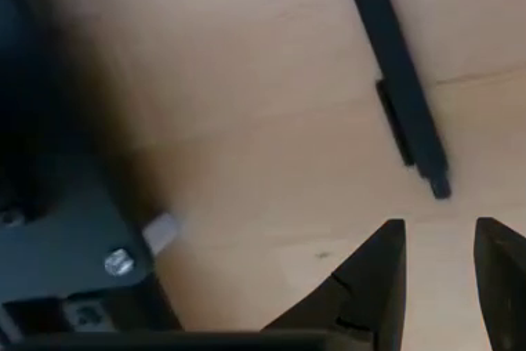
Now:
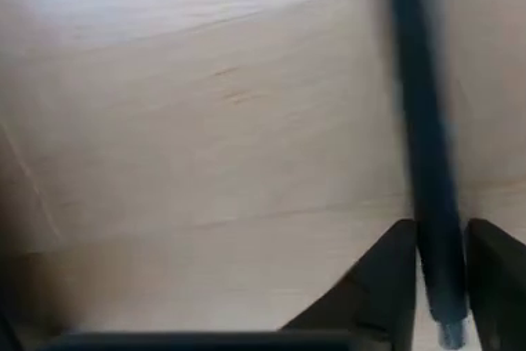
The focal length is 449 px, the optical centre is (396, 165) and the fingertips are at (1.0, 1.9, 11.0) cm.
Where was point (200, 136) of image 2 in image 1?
[257, 50]
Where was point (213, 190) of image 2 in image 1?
[266, 92]
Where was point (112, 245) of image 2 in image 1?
[192, 143]
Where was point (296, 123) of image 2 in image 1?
[326, 36]
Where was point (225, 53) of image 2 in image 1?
out of view
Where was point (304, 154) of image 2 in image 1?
[333, 60]
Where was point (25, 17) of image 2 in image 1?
out of view
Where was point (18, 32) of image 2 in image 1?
out of view
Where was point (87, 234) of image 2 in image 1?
[175, 134]
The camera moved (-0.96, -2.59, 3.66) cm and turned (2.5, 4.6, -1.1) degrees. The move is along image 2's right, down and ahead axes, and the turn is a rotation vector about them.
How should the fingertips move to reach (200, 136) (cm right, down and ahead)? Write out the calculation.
Same point in image 1: (257, 50)
Lens distortion: small
With the camera's turn undone = (257, 50) rotated by (-2.5, -4.6, 1.1) degrees = (220, 65)
Disparity in y = 65 - 136 = -71 px
Pixels from centre = 65 - 165 = -100 px
Depth = (focal length × move down - pixels from centre × move ahead) / disparity = (449 × (-2.59) - (-100) × 3.66) / (-71) = (-1162.91 - (-366)) / (-71) = -796.91 / (-71) = 11.2 cm
Right of the camera = (x - centre x) × depth / focal length = (200 - 396) × 11.2 / 449 = -4.9 cm
Down from the camera = (y - centre y) × depth / focal length = (136 - 165) × 11.2 / 449 = -0.7 cm
Offset = (right, down, depth) - fingertips = (-4.9, -0.7, 11.2) - (1.0, 1.9, 11.0) = (-5.9, -2.6, 0.2) cm
Between the fingers? no
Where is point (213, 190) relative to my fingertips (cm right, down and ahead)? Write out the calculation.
Same point in image 1: (266, 92)
Lens distortion: small
With the camera's turn undone = (266, 92) rotated by (-2.5, -4.6, 1.1) degrees = (228, 107)
Disparity in y = 107 - 190 = -83 px
Pixels from centre = 107 - 165 = -58 px
Depth = (focal length × move down - pixels from centre × move ahead) / disparity = (449 × (-2.59) - (-58) × 3.66) / (-83) = (-1162.91 - (-212.28)) / (-83) = -950.63 / (-83) = 11.5 cm
Right of the camera = (x - centre x) × depth / focal length = (213 - 396) × 11.5 / 449 = -4.7 cm
Down from the camera = (y - centre y) × depth / focal length = (190 - 165) × 11.5 / 449 = 0.6 cm
Offset = (right, down, depth) - fingertips = (-4.7, 0.6, 11.5) - (1.0, 1.9, 11.0) = (-5.7, -1.3, 0.5) cm
Between the fingers? no
